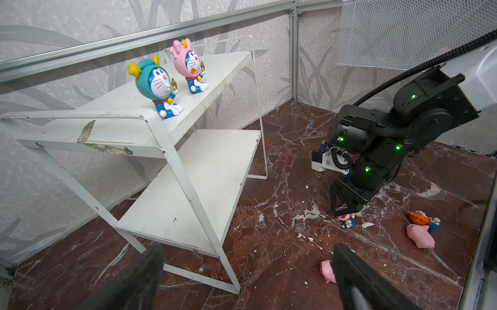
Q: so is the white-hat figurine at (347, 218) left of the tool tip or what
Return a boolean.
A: False
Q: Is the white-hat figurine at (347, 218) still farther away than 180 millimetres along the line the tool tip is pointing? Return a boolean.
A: True
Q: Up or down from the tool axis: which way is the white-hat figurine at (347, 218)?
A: Down
